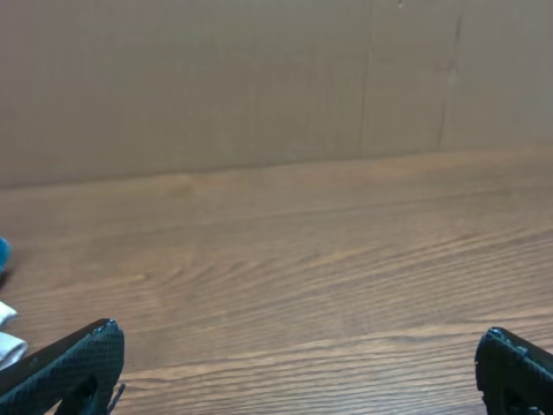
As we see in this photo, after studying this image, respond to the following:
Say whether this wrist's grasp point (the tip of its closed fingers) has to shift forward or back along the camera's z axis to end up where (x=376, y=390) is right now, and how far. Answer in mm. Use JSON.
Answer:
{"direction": "forward", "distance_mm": 167}

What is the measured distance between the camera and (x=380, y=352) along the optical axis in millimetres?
290

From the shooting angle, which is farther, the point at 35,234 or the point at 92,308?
the point at 35,234

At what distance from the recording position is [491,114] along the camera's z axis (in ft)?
2.04

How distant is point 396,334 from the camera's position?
304mm

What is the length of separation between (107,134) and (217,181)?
0.17 metres

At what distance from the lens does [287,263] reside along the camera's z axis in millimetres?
397

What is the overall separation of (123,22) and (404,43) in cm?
39.6

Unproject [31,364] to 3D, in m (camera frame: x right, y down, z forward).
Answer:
(-0.044, 0.028, 0.070)

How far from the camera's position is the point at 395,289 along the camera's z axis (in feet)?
1.15

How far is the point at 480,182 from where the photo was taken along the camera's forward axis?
21.02 inches

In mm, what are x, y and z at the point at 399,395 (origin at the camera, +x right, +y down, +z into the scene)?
(87, 133, 257)

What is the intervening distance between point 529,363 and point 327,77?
0.54 meters

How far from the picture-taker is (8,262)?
0.43 metres

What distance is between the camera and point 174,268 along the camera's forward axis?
15.80 inches

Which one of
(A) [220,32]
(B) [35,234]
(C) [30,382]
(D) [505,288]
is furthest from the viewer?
(A) [220,32]

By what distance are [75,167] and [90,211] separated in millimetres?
119

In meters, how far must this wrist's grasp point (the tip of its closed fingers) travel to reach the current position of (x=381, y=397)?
0.20

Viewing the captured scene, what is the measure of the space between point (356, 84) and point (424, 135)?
15.7cm

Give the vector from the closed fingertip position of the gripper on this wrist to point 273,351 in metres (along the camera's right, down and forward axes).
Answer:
(-0.008, 0.081, 0.205)

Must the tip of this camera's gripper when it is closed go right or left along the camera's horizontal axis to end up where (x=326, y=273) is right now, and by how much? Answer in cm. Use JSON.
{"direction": "right", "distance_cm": 4.5}

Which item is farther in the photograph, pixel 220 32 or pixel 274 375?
pixel 220 32

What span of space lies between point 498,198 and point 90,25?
0.59 meters

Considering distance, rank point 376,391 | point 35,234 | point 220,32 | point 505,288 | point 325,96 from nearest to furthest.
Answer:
point 376,391 → point 505,288 → point 35,234 → point 220,32 → point 325,96

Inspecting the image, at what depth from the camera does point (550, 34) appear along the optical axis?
0.56 metres

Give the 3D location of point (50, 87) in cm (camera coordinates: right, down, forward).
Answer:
(-31.1, -16.6, 53.6)

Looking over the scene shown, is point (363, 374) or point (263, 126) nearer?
point (363, 374)
